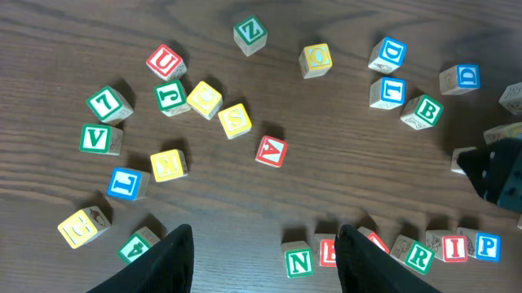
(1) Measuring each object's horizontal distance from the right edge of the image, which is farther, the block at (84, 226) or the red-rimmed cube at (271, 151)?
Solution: The block
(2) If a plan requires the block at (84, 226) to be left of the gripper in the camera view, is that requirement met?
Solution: Yes
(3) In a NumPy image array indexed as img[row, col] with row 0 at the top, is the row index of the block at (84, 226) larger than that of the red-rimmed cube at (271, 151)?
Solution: Yes
